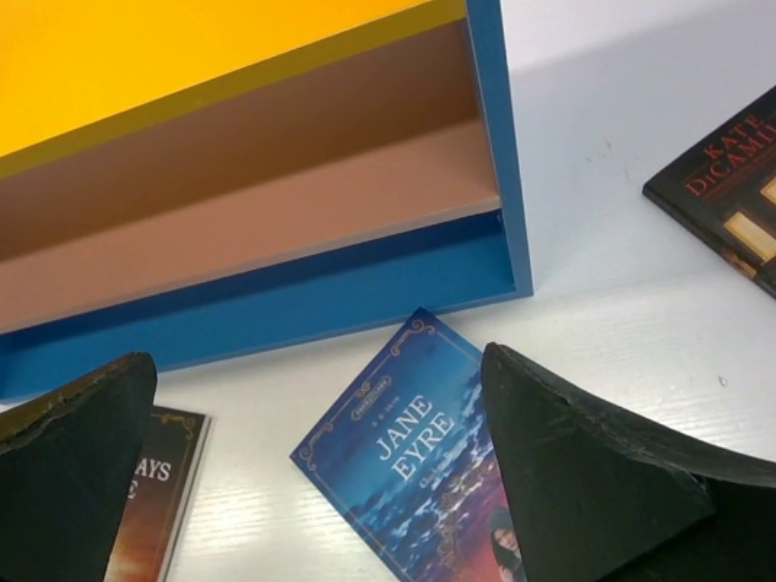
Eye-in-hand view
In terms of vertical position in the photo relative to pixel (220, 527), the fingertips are further up.
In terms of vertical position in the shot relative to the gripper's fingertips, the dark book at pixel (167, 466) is further down.
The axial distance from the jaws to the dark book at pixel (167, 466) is 10.3 cm.
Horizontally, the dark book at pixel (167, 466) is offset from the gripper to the left.
